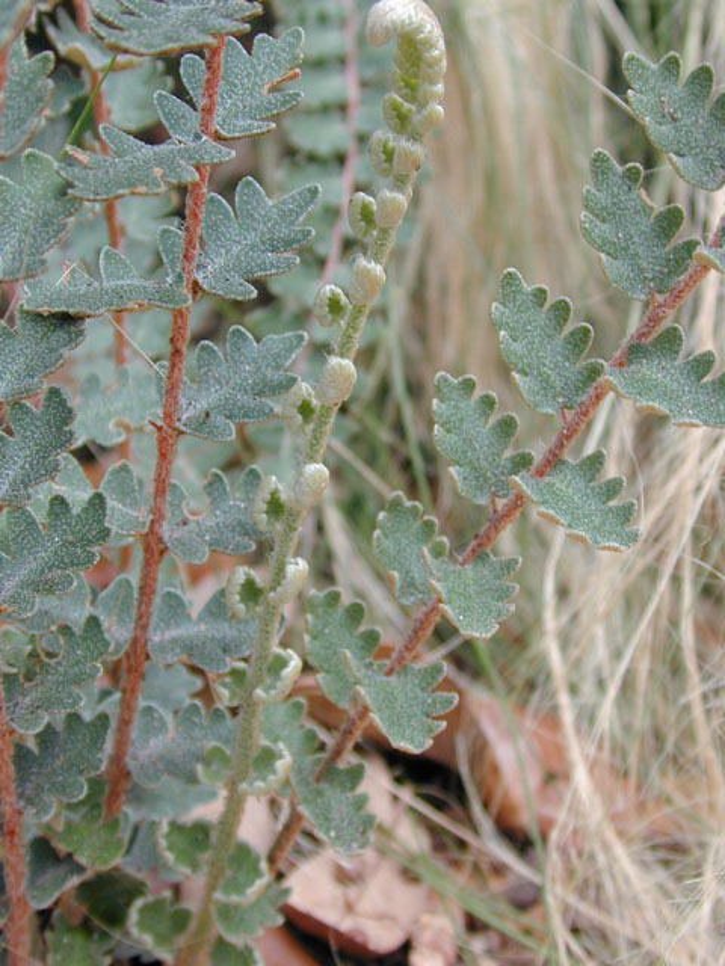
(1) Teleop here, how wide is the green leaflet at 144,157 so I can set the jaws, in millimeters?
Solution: 13 mm
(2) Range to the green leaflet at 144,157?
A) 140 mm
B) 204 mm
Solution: B
